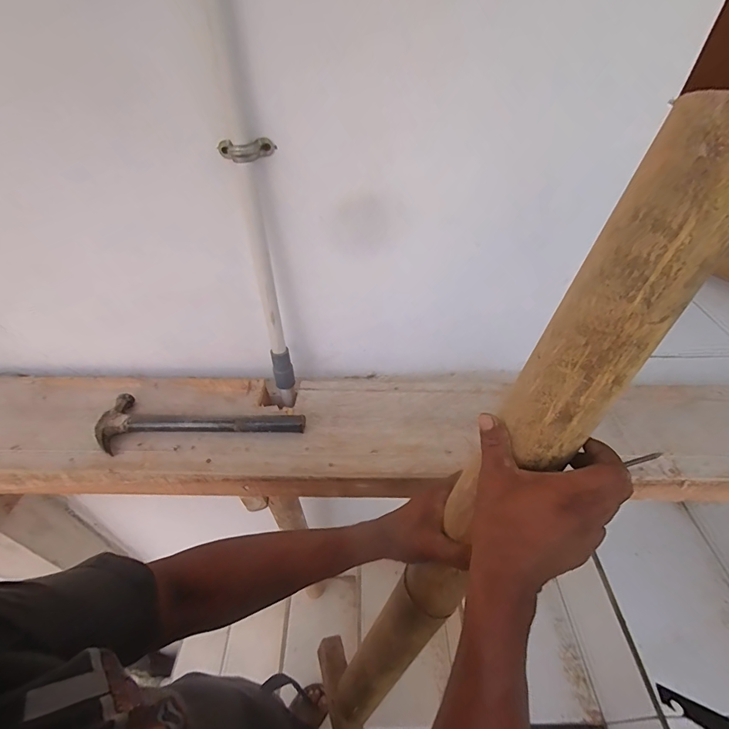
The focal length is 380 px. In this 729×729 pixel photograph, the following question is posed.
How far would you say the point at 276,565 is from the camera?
39.7 cm

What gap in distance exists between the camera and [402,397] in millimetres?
632

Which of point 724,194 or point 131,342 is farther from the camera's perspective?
point 131,342

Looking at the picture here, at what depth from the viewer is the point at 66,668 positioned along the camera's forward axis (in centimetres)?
20.4

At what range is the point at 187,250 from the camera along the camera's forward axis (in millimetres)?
610

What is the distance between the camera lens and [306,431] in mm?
584

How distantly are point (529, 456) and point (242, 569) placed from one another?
11.96 inches

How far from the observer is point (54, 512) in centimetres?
106.5

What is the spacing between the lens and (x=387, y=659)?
0.514m

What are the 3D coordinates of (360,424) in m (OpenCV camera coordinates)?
(-0.007, 0.093, 0.594)

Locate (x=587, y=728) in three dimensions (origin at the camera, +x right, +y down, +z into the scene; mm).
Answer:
(437, 715, 745)

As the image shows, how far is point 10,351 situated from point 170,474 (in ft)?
1.371

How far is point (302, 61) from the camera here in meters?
0.478

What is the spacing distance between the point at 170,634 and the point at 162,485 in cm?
24.3

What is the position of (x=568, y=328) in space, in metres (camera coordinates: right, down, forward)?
(0.152, -0.026, 0.283)

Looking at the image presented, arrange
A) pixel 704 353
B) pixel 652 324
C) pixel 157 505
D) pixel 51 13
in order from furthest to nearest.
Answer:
pixel 157 505
pixel 704 353
pixel 51 13
pixel 652 324

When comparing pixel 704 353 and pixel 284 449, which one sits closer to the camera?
pixel 284 449

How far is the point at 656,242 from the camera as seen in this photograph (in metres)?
0.236

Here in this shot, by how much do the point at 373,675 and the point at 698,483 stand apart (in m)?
0.540

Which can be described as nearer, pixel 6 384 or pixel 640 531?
pixel 6 384

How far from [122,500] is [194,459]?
690 mm

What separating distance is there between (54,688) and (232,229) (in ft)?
1.744

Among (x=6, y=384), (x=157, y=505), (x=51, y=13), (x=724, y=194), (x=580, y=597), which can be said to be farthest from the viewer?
(x=157, y=505)
